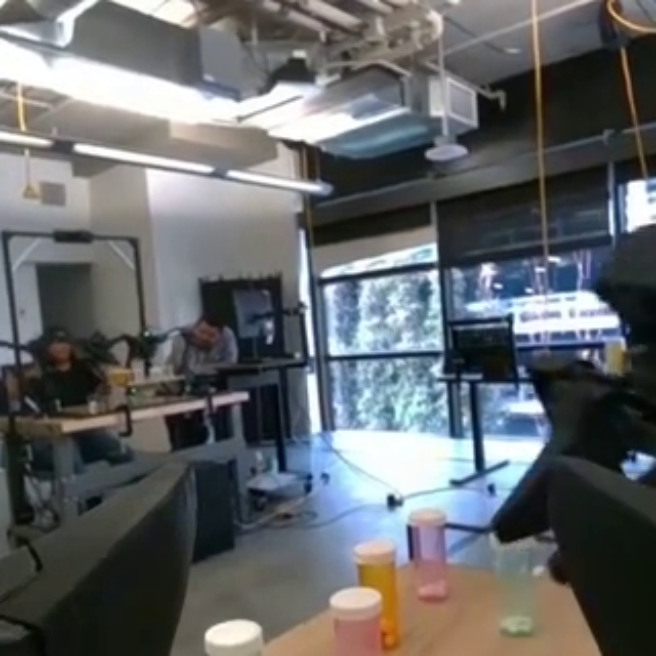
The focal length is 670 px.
Pushing the white cap at [232, 638] to the pink bottle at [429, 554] moves it, in depth from the camera, farther
Moving the white cap at [232, 638] over to the pink bottle requires a horizontal shift in the frame to the right.
